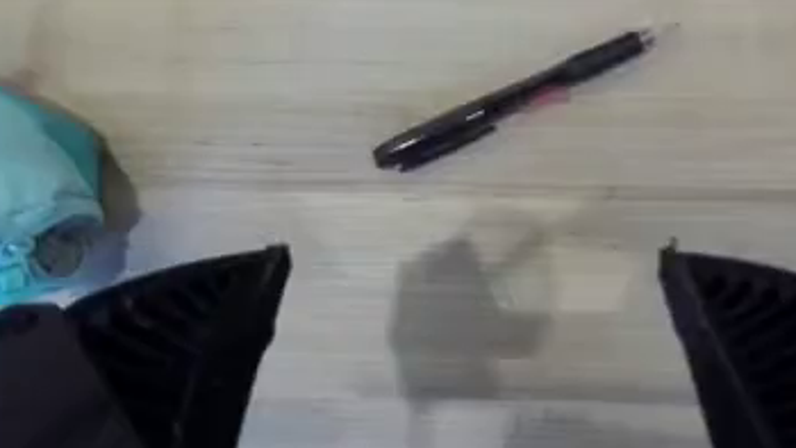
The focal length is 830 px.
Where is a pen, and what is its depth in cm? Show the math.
Position in the image: (512, 101)
Endpoints: (378, 165), (657, 35)
Size in pixels = sqrt((657 - 378)^2 + (165 - 35)^2) = 308 px
Real size: about 13.5 cm
Depth = focal length * real size / size in pixels = 830 * 13.5 / 308 = 36.4 cm
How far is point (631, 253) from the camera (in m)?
0.365
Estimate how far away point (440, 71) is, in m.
0.379
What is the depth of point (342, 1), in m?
0.386
